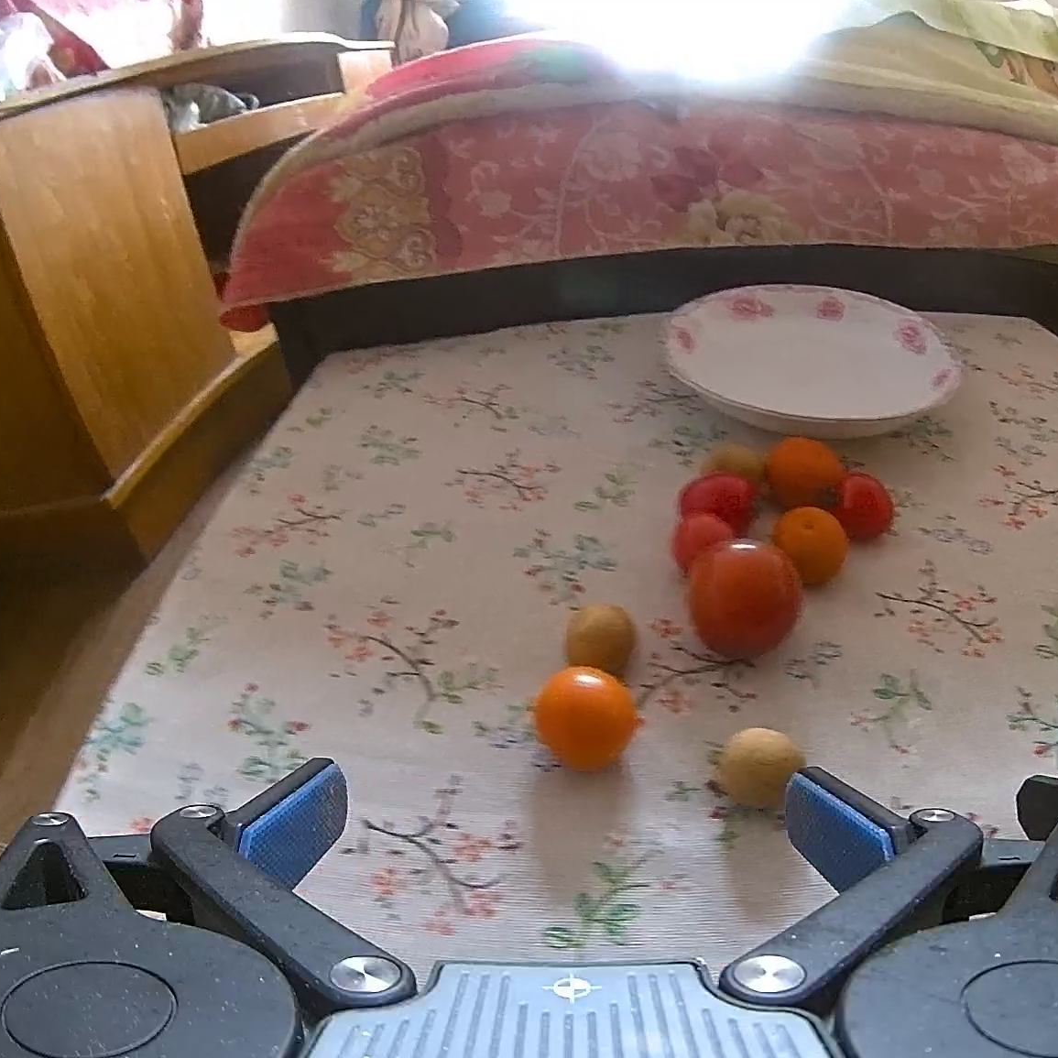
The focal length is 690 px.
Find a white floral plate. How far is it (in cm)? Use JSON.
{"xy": [813, 361], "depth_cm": 38.7}
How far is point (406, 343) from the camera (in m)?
0.49
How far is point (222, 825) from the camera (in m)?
0.10
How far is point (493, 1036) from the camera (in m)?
0.05
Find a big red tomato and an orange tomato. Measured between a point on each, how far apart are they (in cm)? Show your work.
Big red tomato: at (743, 584), depth ≈ 23.0 cm
Orange tomato: at (584, 713), depth ≈ 21.1 cm
Offset across the image ≈ 6.8 cm
Depth offset = 23.0 − 21.1 = 1.9 cm
Distance = √(offset across the image² + depth offset²) = √(6.8² + 1.9²) = 7.1 cm
